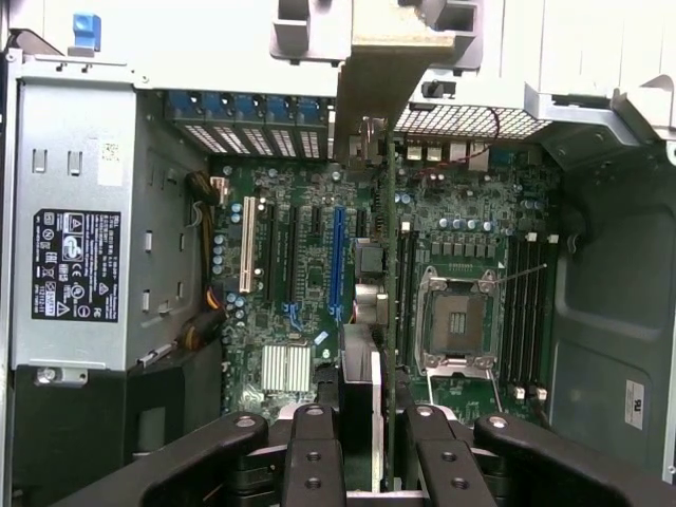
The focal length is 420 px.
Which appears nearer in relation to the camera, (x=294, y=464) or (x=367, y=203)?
(x=294, y=464)

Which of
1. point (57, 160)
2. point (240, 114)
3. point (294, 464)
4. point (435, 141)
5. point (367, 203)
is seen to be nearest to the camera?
point (294, 464)

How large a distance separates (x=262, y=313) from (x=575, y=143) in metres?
0.290

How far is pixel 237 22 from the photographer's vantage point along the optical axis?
401mm

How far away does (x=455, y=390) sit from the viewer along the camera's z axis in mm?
391

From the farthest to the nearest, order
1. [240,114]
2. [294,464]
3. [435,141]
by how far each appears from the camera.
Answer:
[435,141]
[240,114]
[294,464]

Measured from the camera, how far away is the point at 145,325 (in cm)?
26.7

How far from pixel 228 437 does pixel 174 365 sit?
19.3 centimetres

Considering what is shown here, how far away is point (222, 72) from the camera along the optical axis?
0.234 meters

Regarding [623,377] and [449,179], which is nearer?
[623,377]

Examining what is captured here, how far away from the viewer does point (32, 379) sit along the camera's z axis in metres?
0.240

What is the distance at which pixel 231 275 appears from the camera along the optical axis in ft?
1.261

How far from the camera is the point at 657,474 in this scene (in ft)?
0.837

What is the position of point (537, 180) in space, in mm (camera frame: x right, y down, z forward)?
(188, -74, 389)

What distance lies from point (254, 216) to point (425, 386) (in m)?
0.222

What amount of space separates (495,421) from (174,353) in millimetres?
253

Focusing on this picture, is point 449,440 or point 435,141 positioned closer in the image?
point 449,440

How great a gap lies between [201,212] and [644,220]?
0.328 m

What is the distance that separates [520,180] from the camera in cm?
38.9

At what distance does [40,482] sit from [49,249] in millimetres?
138

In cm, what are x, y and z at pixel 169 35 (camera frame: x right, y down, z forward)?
(-16.2, -21.7, 39.9)

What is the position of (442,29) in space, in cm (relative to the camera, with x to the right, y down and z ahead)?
(9.8, -21.4, 38.4)

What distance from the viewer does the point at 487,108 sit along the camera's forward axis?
0.815 feet
